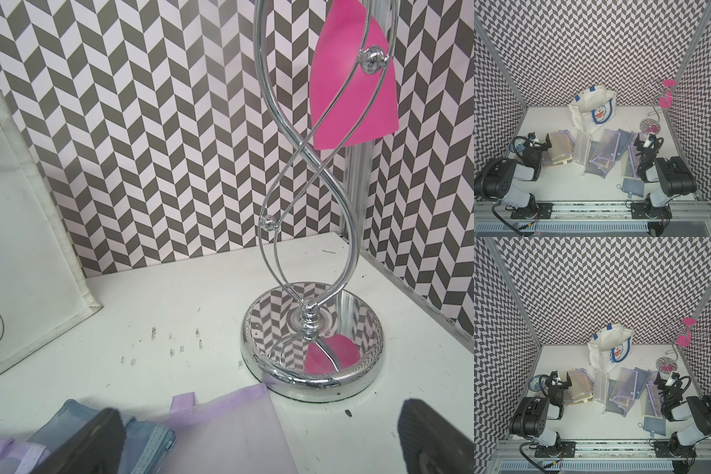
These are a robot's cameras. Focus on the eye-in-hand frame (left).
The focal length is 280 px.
1. Looking down from my wrist, is the lilac pouch at (x=230, y=442) off to my left?
1. No
2. Yes
2.
2. How far up or down in the gripper frame must the TCP shift to be aligned with the lilac pouch at (x=230, y=442)?
1. down: 4.6 inches
2. up: 4.6 inches
1.
3. What forward advance puts the fingertips level with the lilac pouch at (x=230, y=442)?
1. 3.7 inches
2. 1.9 inches
3. 2.6 inches
3.
